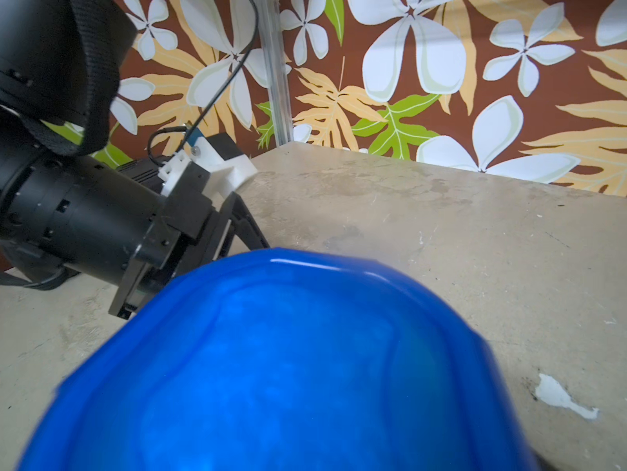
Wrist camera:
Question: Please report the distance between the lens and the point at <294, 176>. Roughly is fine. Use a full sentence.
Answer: From where the picture was taken, the point at <294, 176> is about 20 inches away.

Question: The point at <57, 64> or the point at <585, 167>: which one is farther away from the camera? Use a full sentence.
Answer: Of the point at <57, 64> and the point at <585, 167>, the more remote from the camera is the point at <585, 167>.

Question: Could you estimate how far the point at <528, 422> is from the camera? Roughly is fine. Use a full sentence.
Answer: Relative to the camera, the point at <528, 422> sits at a depth of 7 inches.

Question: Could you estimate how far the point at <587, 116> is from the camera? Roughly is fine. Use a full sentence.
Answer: The point at <587, 116> lies at roughly 14 inches from the camera.

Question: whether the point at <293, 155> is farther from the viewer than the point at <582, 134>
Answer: Yes.

